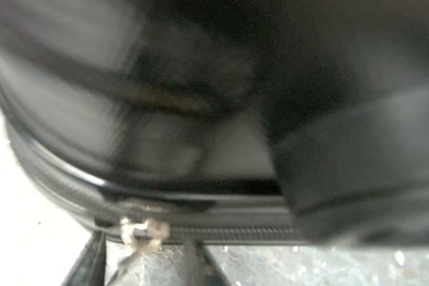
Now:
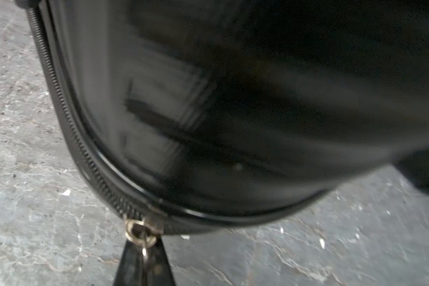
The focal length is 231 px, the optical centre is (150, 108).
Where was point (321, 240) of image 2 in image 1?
out of view
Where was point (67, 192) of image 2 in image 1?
hidden
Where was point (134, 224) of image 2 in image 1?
on the gripper
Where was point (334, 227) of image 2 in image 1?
out of view
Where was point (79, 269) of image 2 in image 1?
out of view
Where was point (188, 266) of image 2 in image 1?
out of view
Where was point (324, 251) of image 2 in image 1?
out of view
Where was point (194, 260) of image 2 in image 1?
out of view
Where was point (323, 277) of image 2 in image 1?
out of view
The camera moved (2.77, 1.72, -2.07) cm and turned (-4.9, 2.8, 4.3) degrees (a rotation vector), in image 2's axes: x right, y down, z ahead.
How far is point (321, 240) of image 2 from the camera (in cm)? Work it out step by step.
Match in image 1: out of view, so can't triangulate
Estimated depth ≈ 18.8 cm
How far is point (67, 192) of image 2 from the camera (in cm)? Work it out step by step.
Match in image 1: hidden, so can't triangulate
Estimated depth ≈ 18.7 cm
